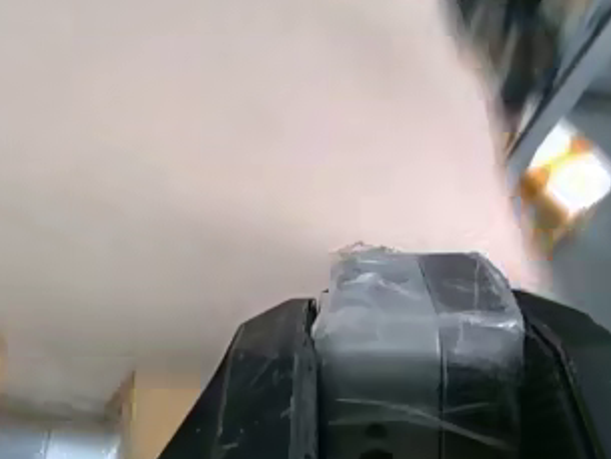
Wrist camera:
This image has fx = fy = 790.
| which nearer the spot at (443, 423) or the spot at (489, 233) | The spot at (443, 423). |
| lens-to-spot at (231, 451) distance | 0.065 m. |
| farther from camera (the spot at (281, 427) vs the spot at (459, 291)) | The spot at (459, 291). |
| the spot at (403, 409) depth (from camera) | 0.081 m. |
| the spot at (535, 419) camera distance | 0.076 m. |
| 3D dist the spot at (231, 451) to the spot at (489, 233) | 0.310 m. |
